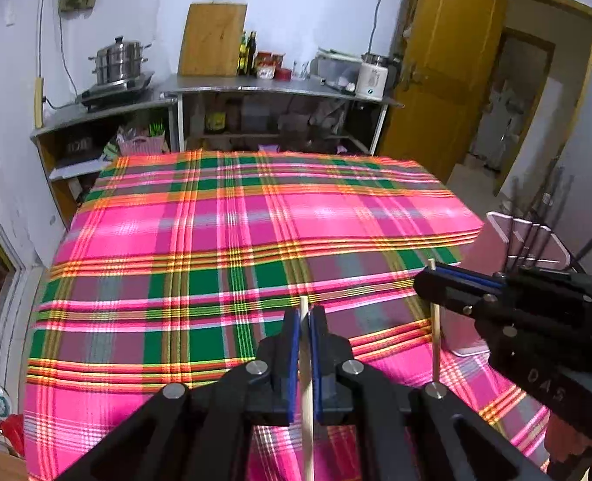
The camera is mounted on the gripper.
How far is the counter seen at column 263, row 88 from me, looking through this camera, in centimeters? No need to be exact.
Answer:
101
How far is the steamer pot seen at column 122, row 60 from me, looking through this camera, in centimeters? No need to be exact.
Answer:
79
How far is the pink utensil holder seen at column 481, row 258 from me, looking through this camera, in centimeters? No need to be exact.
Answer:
23
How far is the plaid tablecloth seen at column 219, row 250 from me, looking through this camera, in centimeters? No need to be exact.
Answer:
32
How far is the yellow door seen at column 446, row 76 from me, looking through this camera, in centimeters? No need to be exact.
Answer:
124
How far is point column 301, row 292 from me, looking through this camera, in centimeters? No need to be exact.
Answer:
30
